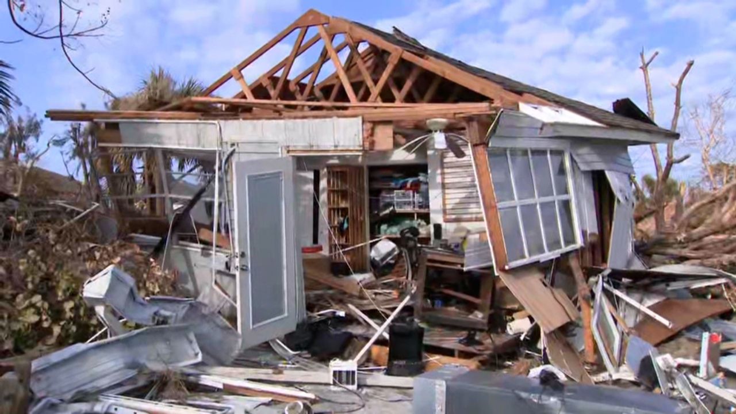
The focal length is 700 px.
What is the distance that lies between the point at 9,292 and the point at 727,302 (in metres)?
8.87

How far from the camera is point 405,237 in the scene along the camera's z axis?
10.2 m

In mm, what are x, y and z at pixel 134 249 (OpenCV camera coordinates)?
(-2901, 533, 8664)

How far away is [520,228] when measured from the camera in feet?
28.5

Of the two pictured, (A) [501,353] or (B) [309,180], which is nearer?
(A) [501,353]

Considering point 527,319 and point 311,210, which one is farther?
point 311,210

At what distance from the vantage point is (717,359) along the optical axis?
747 centimetres

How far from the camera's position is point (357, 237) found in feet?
38.3

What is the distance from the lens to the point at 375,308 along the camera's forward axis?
9.30 meters

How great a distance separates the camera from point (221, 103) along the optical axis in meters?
10.5

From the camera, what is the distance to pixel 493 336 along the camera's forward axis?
870 cm

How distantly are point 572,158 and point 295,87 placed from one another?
471 centimetres

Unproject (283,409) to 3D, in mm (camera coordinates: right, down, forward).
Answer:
(-746, 1778, 6125)

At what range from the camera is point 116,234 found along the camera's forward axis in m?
9.45

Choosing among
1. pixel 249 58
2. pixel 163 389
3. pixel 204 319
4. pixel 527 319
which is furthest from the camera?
pixel 249 58

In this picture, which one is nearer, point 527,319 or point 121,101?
point 527,319

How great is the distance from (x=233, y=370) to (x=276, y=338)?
1.43 meters

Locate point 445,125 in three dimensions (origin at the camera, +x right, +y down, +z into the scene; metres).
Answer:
(0.90, -0.94, 8.06)

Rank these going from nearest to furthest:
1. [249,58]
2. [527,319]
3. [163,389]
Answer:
[163,389] < [527,319] < [249,58]

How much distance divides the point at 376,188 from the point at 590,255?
3.70 meters

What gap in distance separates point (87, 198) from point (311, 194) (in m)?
3.41

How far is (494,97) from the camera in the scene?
9.67 metres

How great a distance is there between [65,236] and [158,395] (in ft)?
9.33
